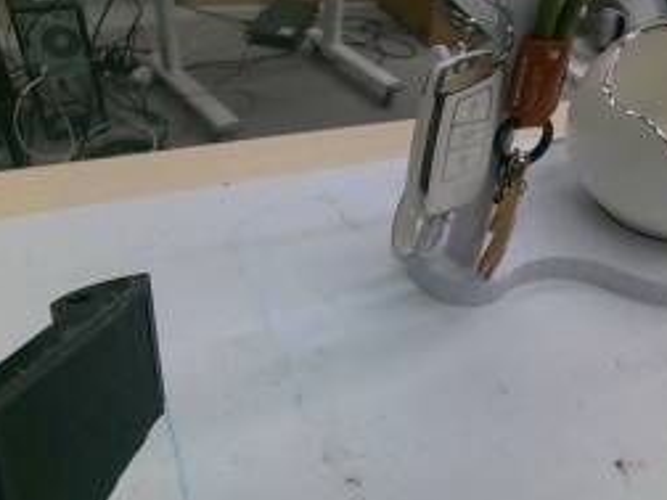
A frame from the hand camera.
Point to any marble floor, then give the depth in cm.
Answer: I don't see the marble floor anywhere in the frame.
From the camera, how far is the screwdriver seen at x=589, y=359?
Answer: I can't find the screwdriver in this picture.
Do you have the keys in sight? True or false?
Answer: true
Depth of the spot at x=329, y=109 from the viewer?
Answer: 183.3 cm, roughly.
